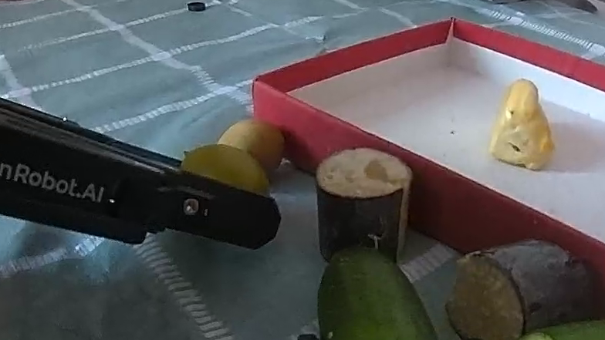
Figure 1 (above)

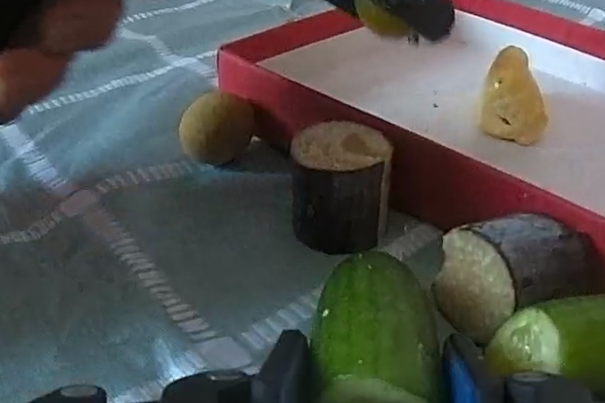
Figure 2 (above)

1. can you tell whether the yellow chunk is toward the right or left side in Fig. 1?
right
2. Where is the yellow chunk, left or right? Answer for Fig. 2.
right
